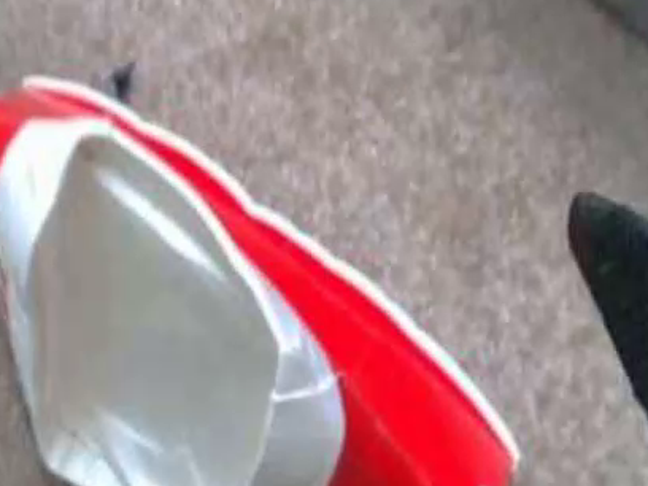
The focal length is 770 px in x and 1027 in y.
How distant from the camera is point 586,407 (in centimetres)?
26.4

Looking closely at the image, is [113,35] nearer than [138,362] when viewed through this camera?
No

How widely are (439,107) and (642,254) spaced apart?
0.181 meters

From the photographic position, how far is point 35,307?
0.180 metres

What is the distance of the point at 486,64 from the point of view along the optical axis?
30.2 cm

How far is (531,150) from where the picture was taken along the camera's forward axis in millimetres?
293

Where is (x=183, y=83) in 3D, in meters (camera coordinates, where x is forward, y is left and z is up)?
(0.268, 0.050, 0.042)

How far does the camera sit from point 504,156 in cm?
29.0

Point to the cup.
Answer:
(224, 356)

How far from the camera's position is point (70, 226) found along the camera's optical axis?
0.173 meters

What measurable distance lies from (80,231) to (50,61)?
0.104 meters

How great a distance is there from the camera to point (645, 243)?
11.3cm

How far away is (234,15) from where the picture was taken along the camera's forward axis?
0.929 ft

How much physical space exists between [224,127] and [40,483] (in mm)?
108

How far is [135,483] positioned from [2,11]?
0.140 metres

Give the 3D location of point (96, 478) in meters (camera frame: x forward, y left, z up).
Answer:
(0.210, 0.064, -0.050)

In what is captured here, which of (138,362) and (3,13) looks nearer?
(138,362)
